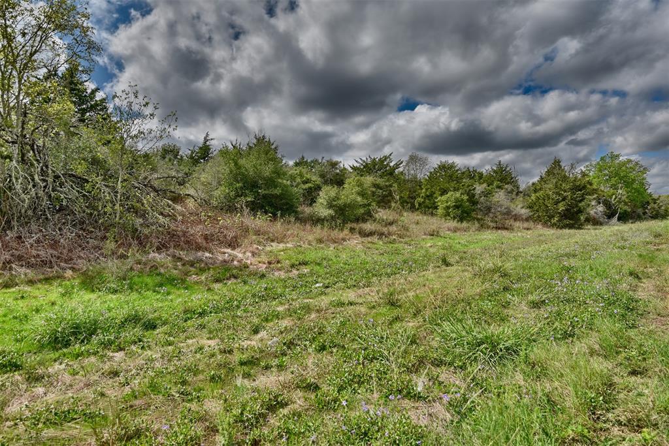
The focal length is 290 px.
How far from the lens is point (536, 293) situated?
5820mm

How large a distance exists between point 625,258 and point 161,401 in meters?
11.1

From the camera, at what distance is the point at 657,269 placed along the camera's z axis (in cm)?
679

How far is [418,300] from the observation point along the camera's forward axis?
19.4 ft

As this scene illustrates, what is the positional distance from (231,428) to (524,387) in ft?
9.51

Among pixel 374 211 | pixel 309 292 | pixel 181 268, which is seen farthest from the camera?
pixel 374 211

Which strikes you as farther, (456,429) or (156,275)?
(156,275)

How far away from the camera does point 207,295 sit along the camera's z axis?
6.80 metres

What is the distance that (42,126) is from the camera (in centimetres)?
934

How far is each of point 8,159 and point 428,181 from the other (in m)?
32.9

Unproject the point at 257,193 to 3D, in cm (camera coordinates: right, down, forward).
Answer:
(-459, -174, 1694)

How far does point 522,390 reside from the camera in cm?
285

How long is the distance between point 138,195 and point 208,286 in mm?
5068

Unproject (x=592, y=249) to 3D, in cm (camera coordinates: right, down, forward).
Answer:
(940, 98, 1041)

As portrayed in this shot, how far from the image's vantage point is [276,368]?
148 inches

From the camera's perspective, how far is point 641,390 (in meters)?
2.64

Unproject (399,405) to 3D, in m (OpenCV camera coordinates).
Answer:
(0.68, 1.90, 2.98)

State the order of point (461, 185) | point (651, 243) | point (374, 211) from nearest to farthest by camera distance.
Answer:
point (651, 243), point (374, 211), point (461, 185)

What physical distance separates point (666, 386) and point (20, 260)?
11.7m

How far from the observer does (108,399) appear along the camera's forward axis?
10.3 feet

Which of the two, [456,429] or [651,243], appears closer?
[456,429]

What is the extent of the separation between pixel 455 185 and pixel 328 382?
29.6 meters
